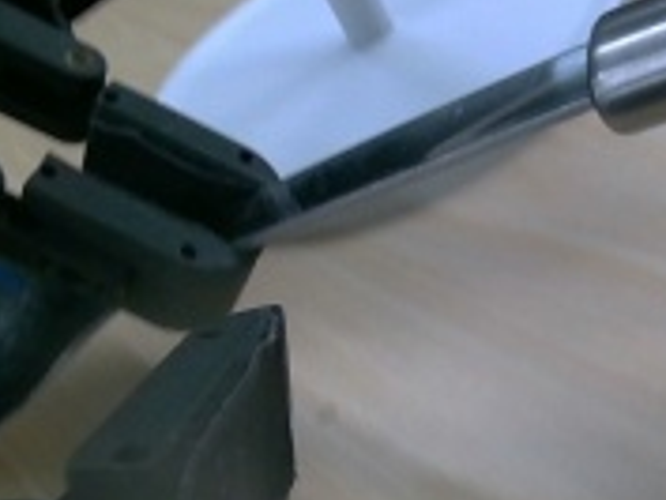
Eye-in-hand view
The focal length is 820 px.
Which is at a greater distance from the camera, the surface at (x=370, y=58) or the surface at (x=167, y=174)?

surface at (x=370, y=58)

Does the surface at (x=310, y=144) lie beyond 60 cm of the camera? Return a boolean.

false

what depth is the surface at (x=445, y=246) at
Give it in cm. Round it. Number only.

24

Pick the farther one: the surface at (x=314, y=125) or the surface at (x=302, y=464).

surface at (x=314, y=125)

